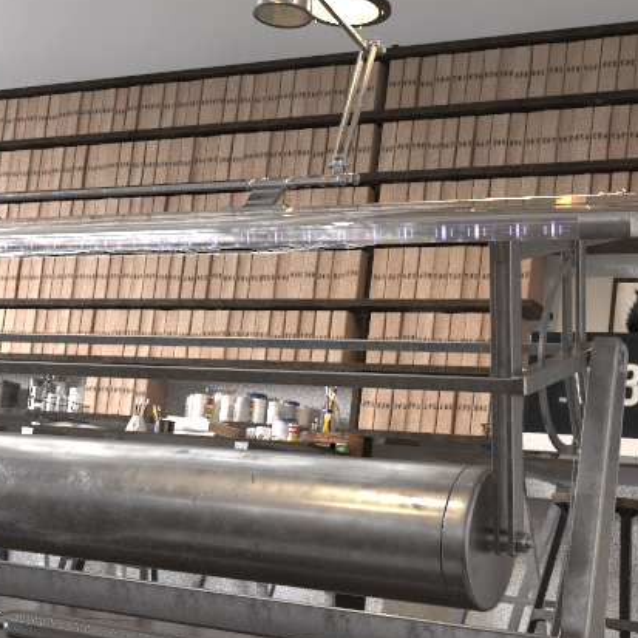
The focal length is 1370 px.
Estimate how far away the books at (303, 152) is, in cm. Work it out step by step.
Edge pixels: (307, 128), (299, 177)
True span ≈ 21.9 cm
Span in pixels = sqrt((307 - 299)^2 + (177 - 128)^2) = 50 px
Distance from the camera = focal length * true span / span in pixels = 1370 * 21.9 / 50 = 600.1 cm
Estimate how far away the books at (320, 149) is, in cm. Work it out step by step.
Edge pixels: (322, 127), (316, 176)
True span ≈ 21.6 cm
Span in pixels = sqrt((322 - 316)^2 + (176 - 127)^2) = 49 px
Distance from the camera = focal length * true span / span in pixels = 1370 * 21.6 / 49 = 603.9 cm
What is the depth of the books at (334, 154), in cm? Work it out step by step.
Edge pixels: (339, 125), (336, 175)
True span ≈ 22.3 cm
Span in pixels = sqrt((339 - 336)^2 + (175 - 125)^2) = 50 px
Distance from the camera = focal length * true span / span in pixels = 1370 * 22.3 / 50 = 611.0 cm
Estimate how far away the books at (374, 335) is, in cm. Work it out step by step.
Edge pixels: (378, 311), (373, 364)
True span ≈ 22.3 cm
Span in pixels = sqrt((378 - 373)^2 + (364 - 311)^2) = 53 px
Distance from the camera = focal length * true span / span in pixels = 1370 * 22.3 / 53 = 576.4 cm
